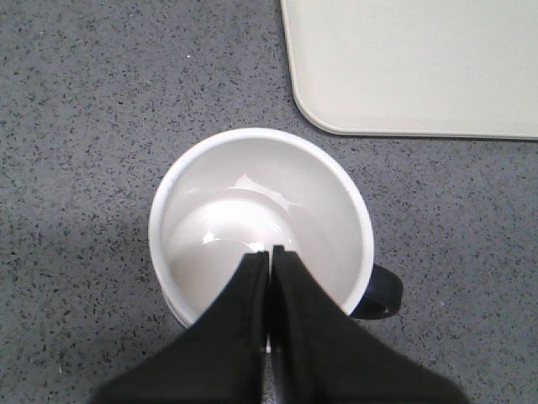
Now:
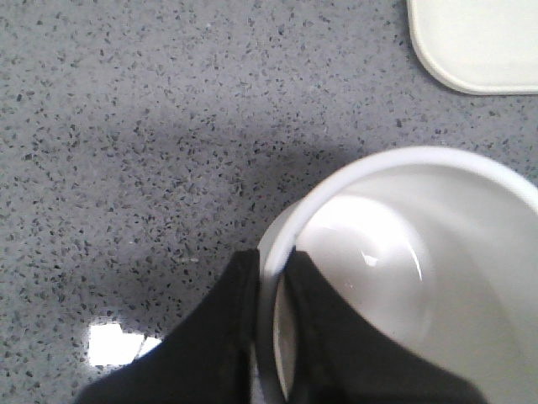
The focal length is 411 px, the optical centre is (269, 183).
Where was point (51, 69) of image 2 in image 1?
[21, 107]
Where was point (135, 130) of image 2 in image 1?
[87, 153]
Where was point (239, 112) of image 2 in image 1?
[169, 142]
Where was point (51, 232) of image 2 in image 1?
[11, 228]
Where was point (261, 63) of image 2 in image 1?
[187, 109]
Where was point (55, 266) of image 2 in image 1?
[12, 254]
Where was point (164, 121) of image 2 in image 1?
[110, 147]
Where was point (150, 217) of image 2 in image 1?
[95, 217]
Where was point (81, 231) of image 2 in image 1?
[36, 227]
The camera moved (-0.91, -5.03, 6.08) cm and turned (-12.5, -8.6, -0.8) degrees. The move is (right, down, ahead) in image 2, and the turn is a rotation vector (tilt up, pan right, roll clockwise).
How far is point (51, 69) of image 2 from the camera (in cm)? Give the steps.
In image 1: (21, 107)
Lens distortion: small
Corrected for the turn = (21, 107) rotated by (12.5, 8.6, 0.8) degrees = (88, 15)
Shift in y = 15 - 69 = -54 px
Pixels from centre = 15 - 183 = -168 px
Depth = (focal length * move down - pixels from centre * move ahead) / shift = (411 * (-5.03) - (-168) * 6.08) / (-54) = (-2067.33 - (-1021.44)) / (-54) = -1045.89 / (-54) = 19.4 cm
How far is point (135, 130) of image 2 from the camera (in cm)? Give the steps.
In image 1: (87, 153)
Lens distortion: small
Corrected for the turn = (87, 153) rotated by (12.5, 8.6, 0.8) degrees = (152, 62)
Shift in y = 62 - 130 = -68 px
Pixels from centre = 62 - 183 = -121 px
Depth = (focal length * move down - pixels from centre * move ahead) / shift = (411 * (-5.03) - (-121) * 6.08) / (-68) = (-2067.33 - (-735.68)) / (-68) = -1331.65 / (-68) = 19.6 cm
